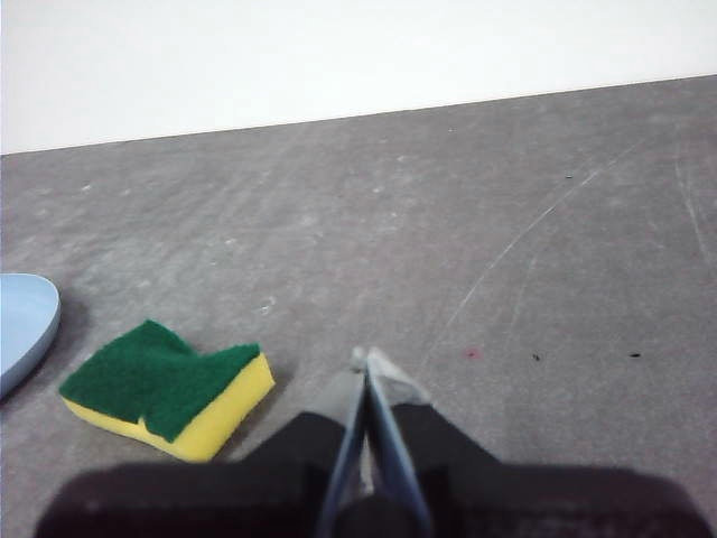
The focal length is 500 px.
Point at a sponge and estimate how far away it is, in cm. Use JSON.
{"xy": [167, 387], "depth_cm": 27.6}
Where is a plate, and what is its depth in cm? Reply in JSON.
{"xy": [25, 324], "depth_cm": 40.4}
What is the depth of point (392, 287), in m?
0.381
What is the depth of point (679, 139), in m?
0.520
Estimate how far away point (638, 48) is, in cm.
67.6
